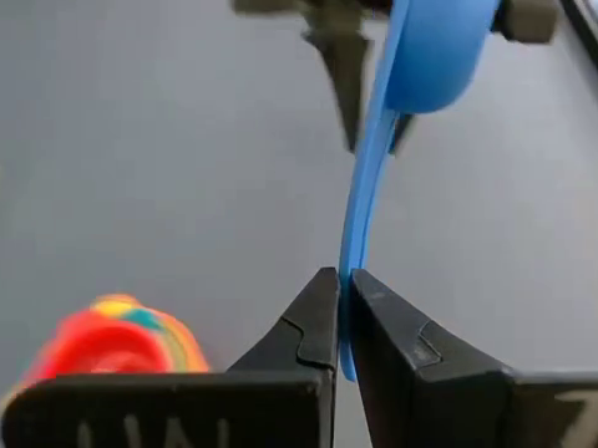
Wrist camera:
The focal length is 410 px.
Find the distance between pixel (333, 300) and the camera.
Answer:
3.3 in
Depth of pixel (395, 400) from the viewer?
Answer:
2.6 in
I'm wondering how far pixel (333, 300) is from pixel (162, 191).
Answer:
11.1 in
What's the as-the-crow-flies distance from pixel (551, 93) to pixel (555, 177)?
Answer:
4.5 in
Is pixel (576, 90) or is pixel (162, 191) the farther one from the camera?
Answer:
pixel (576, 90)
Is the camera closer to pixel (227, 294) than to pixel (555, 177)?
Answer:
yes
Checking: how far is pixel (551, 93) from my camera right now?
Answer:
15.8 in
